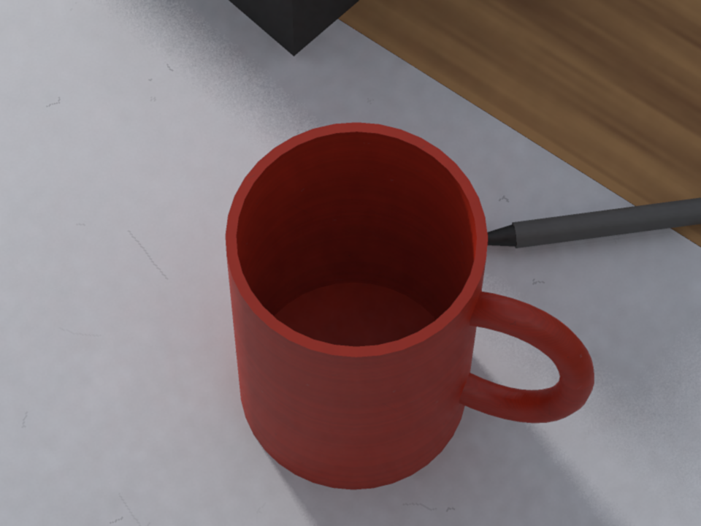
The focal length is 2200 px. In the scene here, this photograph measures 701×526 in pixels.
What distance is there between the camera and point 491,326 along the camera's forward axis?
60.4 cm

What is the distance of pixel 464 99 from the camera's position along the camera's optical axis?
73.2 cm

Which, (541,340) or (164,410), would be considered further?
(164,410)

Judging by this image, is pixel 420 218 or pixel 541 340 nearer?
pixel 541 340

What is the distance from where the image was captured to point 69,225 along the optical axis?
71.1 centimetres

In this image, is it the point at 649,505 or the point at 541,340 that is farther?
the point at 649,505

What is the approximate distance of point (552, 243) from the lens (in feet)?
2.315

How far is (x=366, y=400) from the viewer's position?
0.608 m

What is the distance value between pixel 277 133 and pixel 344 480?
0.416ft

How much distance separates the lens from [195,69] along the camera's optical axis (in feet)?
2.418

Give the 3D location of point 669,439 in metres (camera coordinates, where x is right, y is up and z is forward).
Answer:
(0.099, -0.055, 0.680)

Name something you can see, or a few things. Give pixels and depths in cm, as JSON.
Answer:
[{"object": "mug", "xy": [373, 277], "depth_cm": 69.4}]

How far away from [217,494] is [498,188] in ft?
0.454

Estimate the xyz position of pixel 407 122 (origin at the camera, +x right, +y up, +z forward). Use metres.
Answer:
(0.019, 0.047, 0.728)

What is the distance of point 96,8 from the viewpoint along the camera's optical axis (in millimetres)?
747

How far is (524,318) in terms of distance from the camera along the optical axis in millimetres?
600

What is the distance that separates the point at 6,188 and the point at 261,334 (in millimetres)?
156

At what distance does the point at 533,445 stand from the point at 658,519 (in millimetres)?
44
